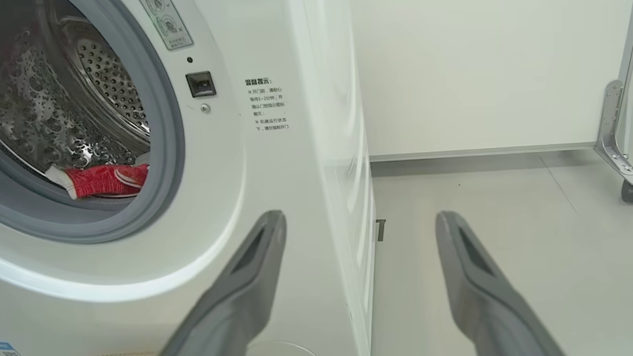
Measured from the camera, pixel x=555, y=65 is 0.810m away.
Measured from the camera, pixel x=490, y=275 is 0.086m away.
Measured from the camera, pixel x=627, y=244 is 0.679m away.
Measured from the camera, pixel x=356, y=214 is 0.504m away.
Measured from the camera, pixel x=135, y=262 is 0.450m away.
